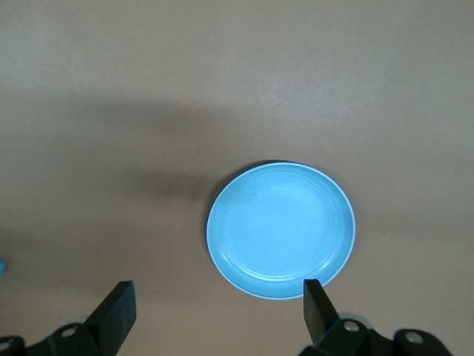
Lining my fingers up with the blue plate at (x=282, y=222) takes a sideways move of 7 cm to the right.
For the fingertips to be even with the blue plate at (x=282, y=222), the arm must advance 23 cm.
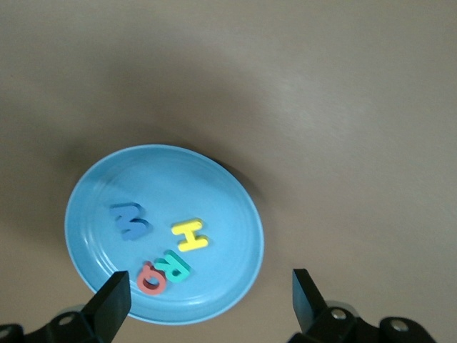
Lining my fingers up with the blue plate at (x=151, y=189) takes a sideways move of 7 cm to the left.
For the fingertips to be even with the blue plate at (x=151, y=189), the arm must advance 12 cm.
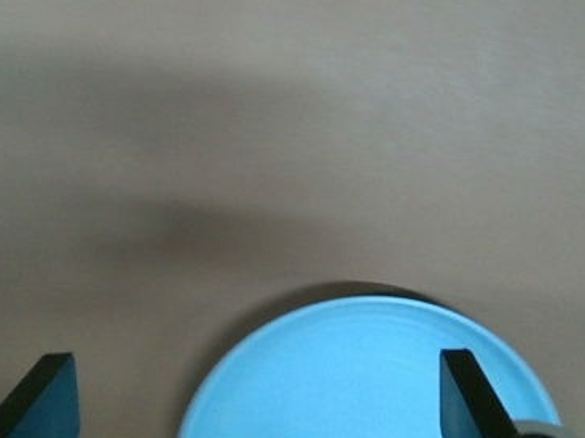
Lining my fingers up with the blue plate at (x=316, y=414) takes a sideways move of 2 cm to the right.
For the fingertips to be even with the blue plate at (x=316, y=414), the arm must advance 15 cm.
